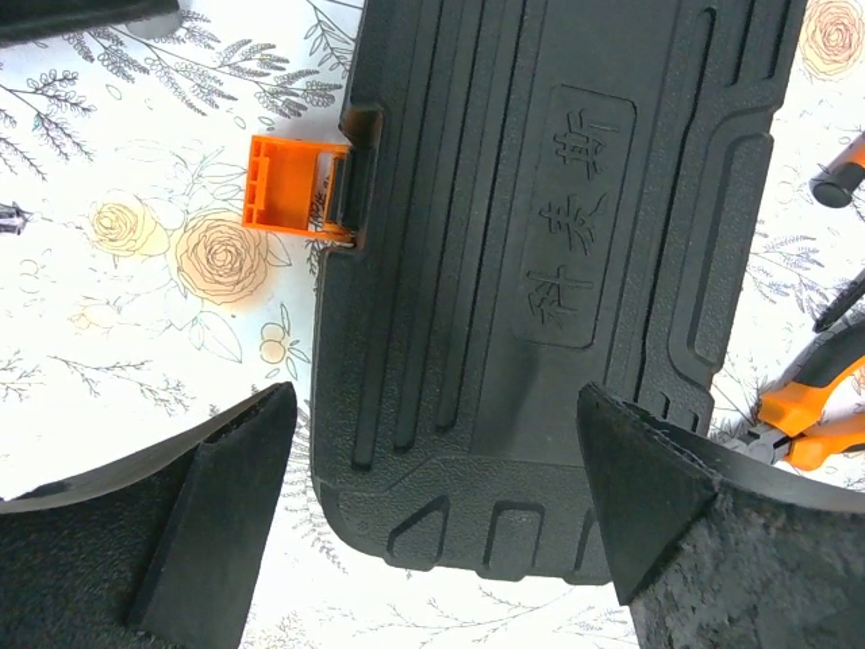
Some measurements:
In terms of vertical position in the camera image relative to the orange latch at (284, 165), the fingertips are further down.
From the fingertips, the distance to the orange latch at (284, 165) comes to 11.8 cm.
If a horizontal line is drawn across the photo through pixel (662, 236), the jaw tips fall below it.
